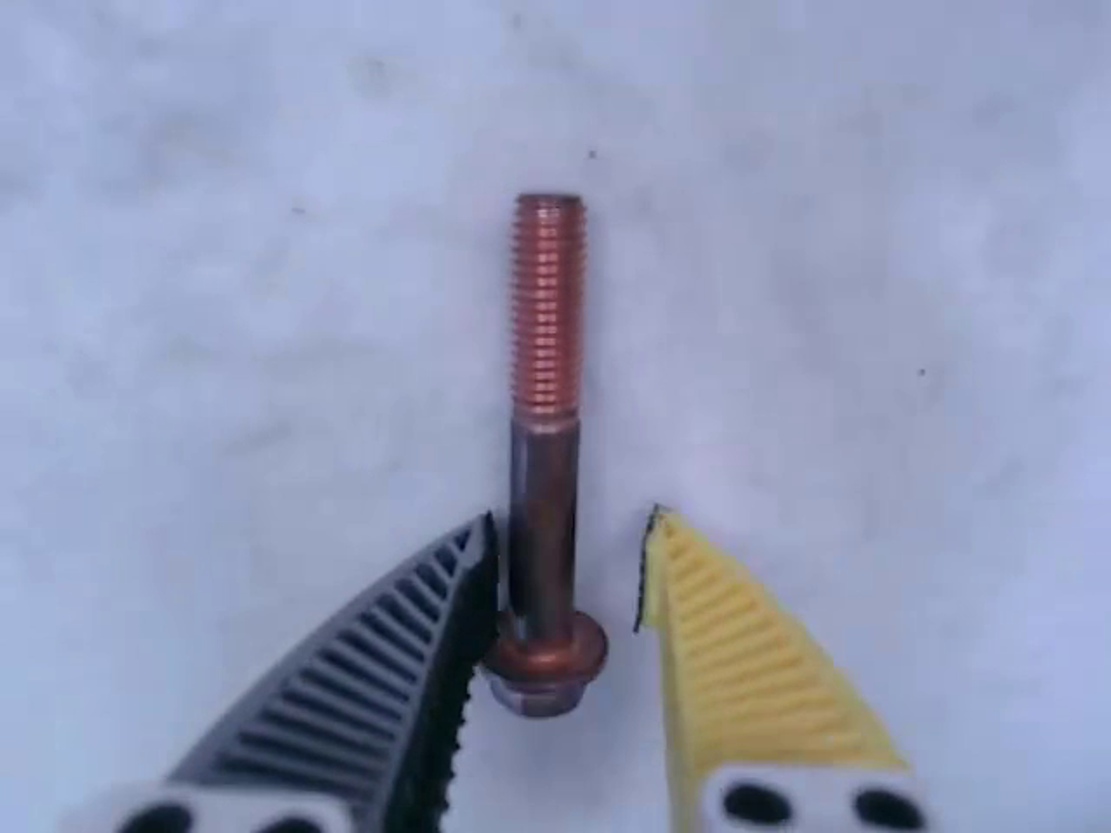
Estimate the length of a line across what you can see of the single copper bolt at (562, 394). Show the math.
Real span ~ 7.8 cm
Endpoints: (540, 716), (577, 197)
Span in the image = sqrt((577 - 540)**2 + (716 - 197)**2) = 520 px
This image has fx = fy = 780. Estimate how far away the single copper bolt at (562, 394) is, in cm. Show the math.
Depth = focal length * real span / span in the image = 780 * 7.8 / 520 = 11.7 cm
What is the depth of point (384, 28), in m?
0.10
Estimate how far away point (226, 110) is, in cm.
9.7
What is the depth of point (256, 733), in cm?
8.3
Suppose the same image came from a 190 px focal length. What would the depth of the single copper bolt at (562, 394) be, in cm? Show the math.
Depth = focal length * real span / span in the image = 190 * 7.8 / 520 = 2.9 cm
